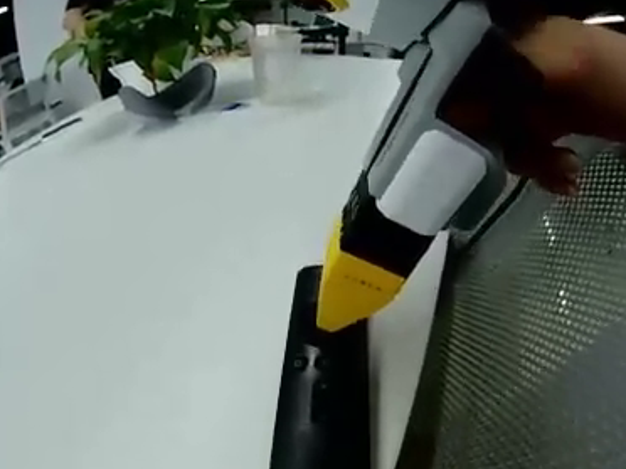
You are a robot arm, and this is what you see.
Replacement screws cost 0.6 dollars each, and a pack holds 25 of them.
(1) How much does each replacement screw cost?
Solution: 0.6 dollars
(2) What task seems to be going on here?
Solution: Gripping a long black object
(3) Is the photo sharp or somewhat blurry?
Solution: Somewhat blurry
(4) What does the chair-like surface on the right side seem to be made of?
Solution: It seems to be made of a woven mesh material.
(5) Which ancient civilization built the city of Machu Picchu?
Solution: The Inca civilization built Machu Picchu.
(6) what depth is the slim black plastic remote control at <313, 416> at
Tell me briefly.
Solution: Close to 124 millimeters.
